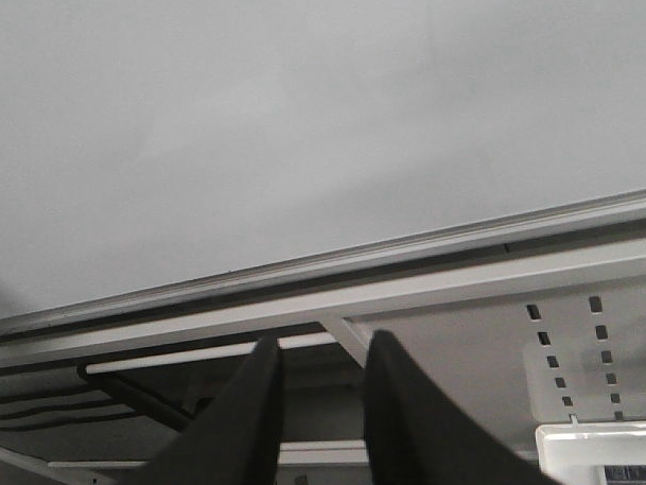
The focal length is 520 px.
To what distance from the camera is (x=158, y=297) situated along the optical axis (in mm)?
396

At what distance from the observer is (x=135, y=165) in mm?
293

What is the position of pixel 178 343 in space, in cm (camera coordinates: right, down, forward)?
(-13.2, 9.2, 48.2)

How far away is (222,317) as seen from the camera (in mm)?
416

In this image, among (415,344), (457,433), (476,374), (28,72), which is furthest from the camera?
(476,374)

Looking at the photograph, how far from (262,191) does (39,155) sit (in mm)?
126

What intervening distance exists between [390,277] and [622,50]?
197 mm

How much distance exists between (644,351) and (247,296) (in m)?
0.312

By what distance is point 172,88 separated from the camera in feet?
0.825

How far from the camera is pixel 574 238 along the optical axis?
31.9cm

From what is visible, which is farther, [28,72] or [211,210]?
[211,210]

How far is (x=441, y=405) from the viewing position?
8.3cm

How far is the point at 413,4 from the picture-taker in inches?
8.27

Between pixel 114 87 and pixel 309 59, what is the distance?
0.098 metres

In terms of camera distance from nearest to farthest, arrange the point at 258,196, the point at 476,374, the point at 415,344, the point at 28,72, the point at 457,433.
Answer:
the point at 457,433 < the point at 28,72 < the point at 258,196 < the point at 415,344 < the point at 476,374

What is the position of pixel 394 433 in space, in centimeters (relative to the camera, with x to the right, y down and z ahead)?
(1.2, 3.3, 9.1)

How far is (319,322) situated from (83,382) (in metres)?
0.328

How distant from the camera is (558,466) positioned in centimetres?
52.1

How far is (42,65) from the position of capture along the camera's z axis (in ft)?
0.815

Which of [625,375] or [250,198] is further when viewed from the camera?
[625,375]

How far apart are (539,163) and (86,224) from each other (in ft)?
0.908

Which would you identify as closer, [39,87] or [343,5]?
[343,5]

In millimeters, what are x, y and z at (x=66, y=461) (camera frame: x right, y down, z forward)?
(-425, 361, 879)
